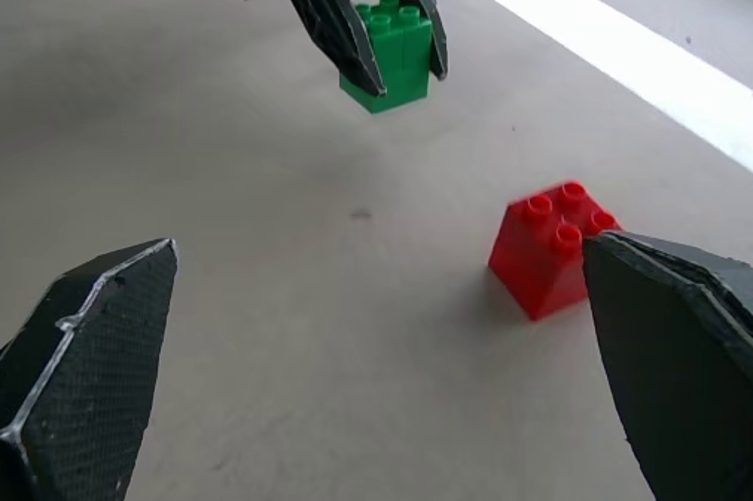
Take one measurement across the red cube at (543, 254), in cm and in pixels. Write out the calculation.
Real size ≈ 4.5 cm
Endpoints: (506, 285), (600, 208)
Size in the image = √((600 - 506)² + (285 - 208)²) = 122 px
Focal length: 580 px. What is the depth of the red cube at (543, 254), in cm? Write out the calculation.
Distance from the camera = focal length × real size / size in the image = 580 × 4.5 / 122 = 21.4 cm
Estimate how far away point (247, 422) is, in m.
0.19
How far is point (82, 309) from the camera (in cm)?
7.0
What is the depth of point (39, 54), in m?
0.33
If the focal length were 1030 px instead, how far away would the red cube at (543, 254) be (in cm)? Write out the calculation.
Distance from the camera = focal length × real size / size in the image = 1030 × 4.5 / 122 = 38.0 cm
